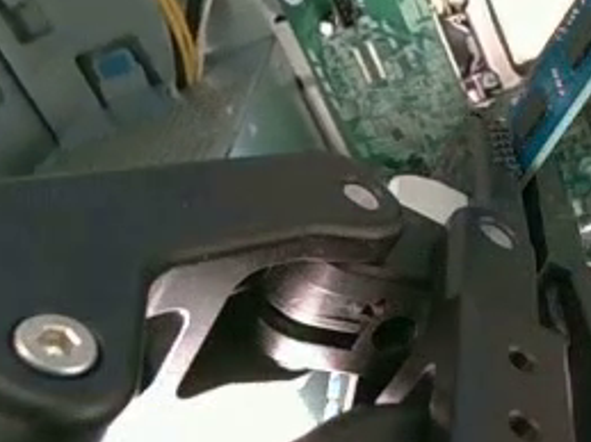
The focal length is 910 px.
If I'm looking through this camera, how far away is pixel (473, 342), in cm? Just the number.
9.4
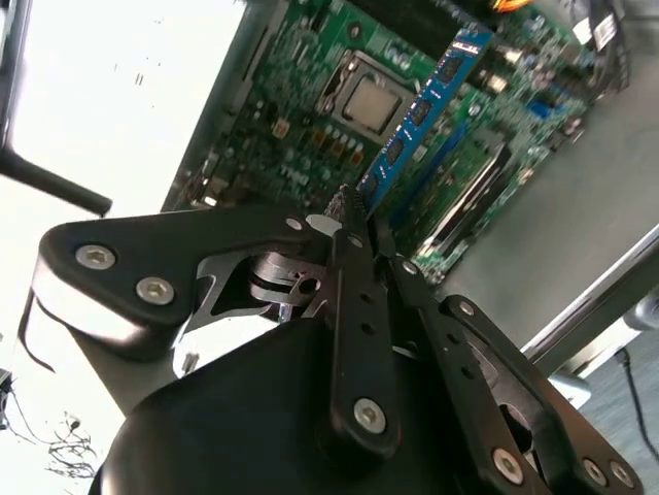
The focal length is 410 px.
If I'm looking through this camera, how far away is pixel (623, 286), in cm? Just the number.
22.9
